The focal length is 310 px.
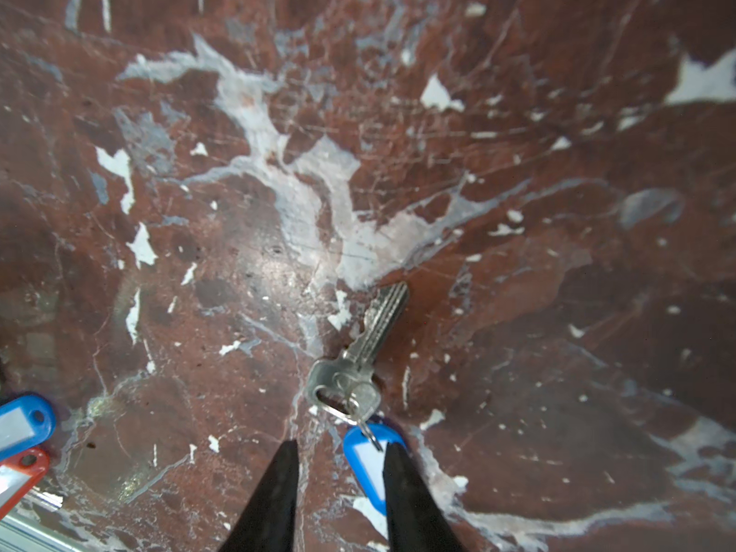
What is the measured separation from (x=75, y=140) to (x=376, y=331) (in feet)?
0.334

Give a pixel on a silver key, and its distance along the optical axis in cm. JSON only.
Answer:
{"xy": [359, 351], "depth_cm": 9.7}

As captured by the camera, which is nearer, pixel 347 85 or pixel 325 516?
pixel 347 85

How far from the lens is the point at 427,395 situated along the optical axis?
103 millimetres

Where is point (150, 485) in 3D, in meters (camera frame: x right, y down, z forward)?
(-0.108, 0.098, 0.144)

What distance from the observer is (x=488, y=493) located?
11.7 cm

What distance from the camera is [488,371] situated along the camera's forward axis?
0.319ft

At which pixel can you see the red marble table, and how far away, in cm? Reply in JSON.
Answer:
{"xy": [576, 238], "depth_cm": 8.0}

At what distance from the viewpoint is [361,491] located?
0.125 m

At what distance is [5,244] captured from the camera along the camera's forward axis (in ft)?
0.321

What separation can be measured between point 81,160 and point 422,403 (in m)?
0.126

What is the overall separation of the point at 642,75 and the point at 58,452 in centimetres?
25.7

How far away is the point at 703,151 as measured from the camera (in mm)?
71

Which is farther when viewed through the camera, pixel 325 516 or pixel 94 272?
pixel 325 516

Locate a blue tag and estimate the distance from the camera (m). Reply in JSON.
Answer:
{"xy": [365, 457], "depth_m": 0.113}

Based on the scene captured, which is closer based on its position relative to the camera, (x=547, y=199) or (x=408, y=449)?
(x=547, y=199)

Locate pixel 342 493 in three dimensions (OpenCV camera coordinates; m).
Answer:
(-0.011, 0.084, 0.127)

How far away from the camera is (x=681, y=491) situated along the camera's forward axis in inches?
4.21

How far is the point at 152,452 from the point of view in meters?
0.133
